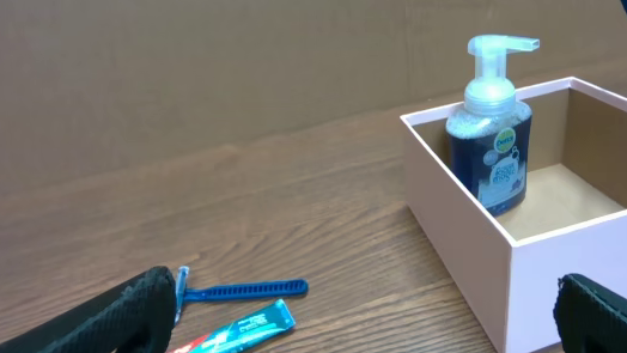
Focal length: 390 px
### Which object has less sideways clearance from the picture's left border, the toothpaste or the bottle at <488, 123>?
the toothpaste

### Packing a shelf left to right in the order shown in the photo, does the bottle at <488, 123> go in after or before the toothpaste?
after

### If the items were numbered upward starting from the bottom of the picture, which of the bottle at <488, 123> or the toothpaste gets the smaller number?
the toothpaste

